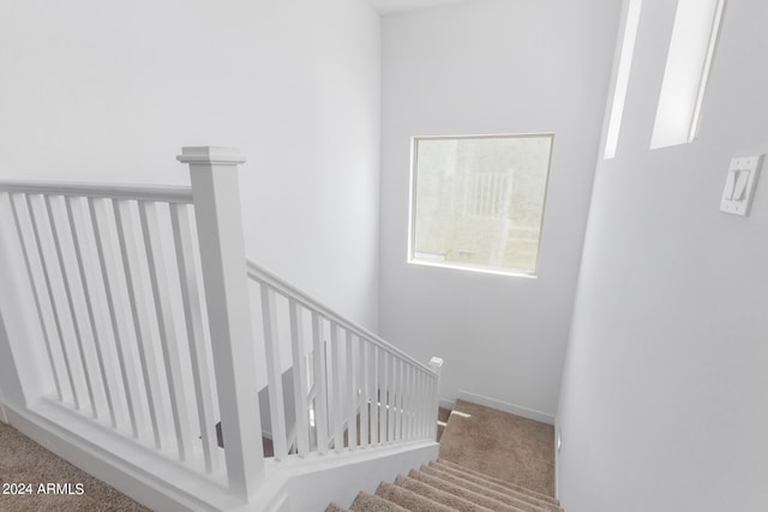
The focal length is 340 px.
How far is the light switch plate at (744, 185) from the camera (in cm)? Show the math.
Endpoints: (747, 156), (733, 214)
Real size ≈ 11.8 cm
Apparent size = sqrt((747 - 733)^2 + (214 - 156)^2) = 60 px
Depth = focal length * real size / apparent size = 340 * 11.8 / 60 = 66.9 cm
